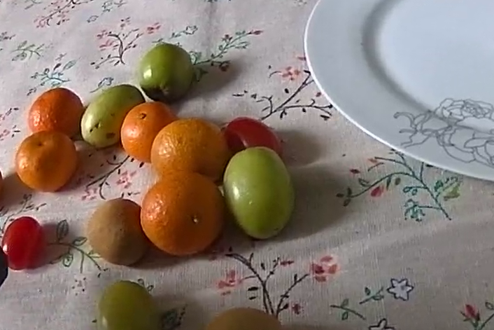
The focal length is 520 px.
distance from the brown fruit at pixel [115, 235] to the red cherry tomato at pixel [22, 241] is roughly 0.056 m
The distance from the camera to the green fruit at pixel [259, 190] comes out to 0.197 m.
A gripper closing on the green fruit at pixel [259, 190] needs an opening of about 0.026 m.
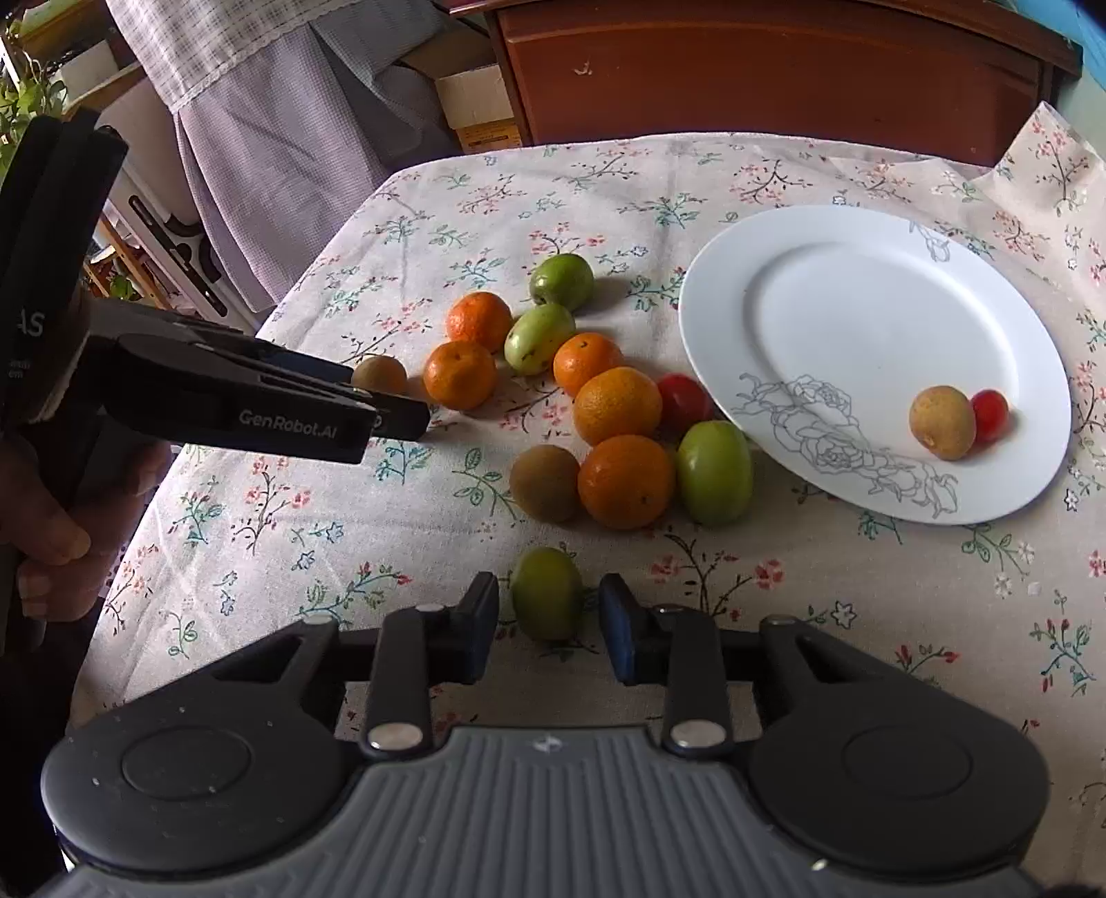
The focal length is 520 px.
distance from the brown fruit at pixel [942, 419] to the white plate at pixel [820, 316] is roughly 0.086 m
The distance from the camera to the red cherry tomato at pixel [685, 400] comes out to 0.190 m.
